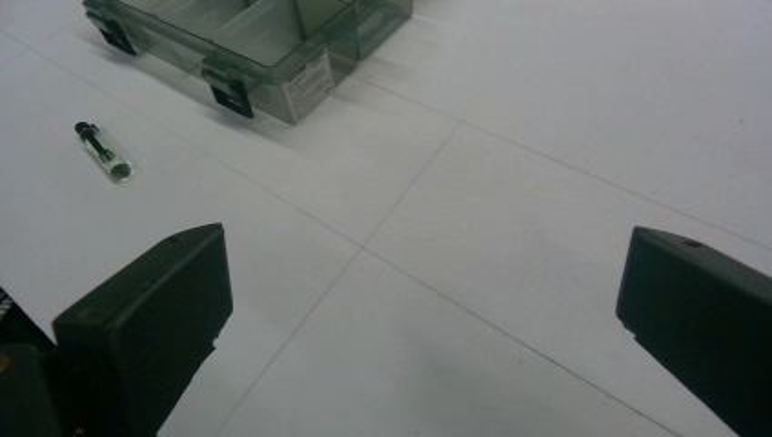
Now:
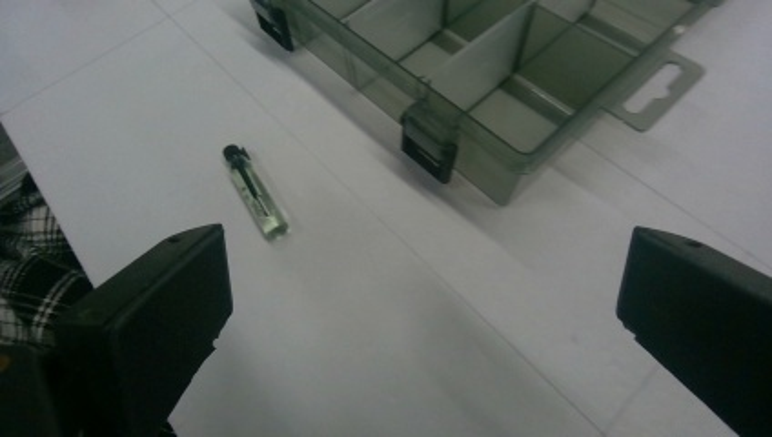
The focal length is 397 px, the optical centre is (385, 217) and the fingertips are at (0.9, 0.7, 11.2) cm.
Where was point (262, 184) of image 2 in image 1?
[109, 145]
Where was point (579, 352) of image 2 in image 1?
[346, 202]
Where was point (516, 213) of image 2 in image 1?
[304, 128]
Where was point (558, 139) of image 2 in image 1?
[297, 56]
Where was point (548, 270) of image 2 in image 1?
[326, 158]
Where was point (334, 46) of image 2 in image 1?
[161, 42]
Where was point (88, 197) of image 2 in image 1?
out of view
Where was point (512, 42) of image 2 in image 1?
[288, 14]
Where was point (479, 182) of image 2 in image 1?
[275, 112]
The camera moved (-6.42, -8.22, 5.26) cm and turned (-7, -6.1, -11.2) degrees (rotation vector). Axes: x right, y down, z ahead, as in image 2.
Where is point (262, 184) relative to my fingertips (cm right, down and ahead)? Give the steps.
Match in image 1: (109, 145)
Lens distortion: small
Without the rotation = (109, 145) rotated by (7, 6.1, 11.2) degrees = (182, 52)
Parallax in y = 52 - 184 = -132 px
Pixels from centre = 52 - 217 = -165 px
Depth = (focal length * move down - pixels from centre * move ahead) / parallax = (397 * (-8.22) - (-165) * 5.26) / (-132) = (-3263.34 - (-867.9)) / (-132) = -2395.44 / (-132) = 18.1 cm
Right of the camera = (x - centre x) * depth / focal length = (262 - 385) * 18.1 / 397 = -5.6 cm
Down from the camera = (y - centre y) * depth / focal length = (184 - 217) * 18.1 / 397 = -1.5 cm
From the fingertips = (right, down, depth) - fingertips = (-5.6, -1.5, 18.1) - (0.9, 0.7, 11.2) = (-6.5, -2.2, 6.9) cm
Between the fingers? no
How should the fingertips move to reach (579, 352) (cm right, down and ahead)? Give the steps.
Match in image 1: (346, 202)
Lens distortion: small
Without the rotation = (346, 202) rotated by (7, 6.1, 11.2) degrees = (396, 150)
Parallax in y = 150 - 352 = -202 px
Pixels from centre = 150 - 217 = -67 px
Depth = (focal length * move down - pixels from centre * move ahead) / parallax = (397 * (-8.22) - (-67) * 5.26) / (-202) = (-3263.34 - (-352.42)) / (-202) = -2910.92 / (-202) = 14.4 cm
Right of the camera = (x - centre x) * depth / focal length = (579 - 385) * 14.4 / 397 = 7.0 cm
Down from the camera = (y - centre y) * depth / focal length = (352 - 217) * 14.4 / 397 = 4.9 cm
From the fingertips = (right, down, depth) - fingertips = (7.0, 4.9, 14.4) - (0.9, 0.7, 11.2) = (6.1, 4.2, 3.2) cm
Between the fingers? no
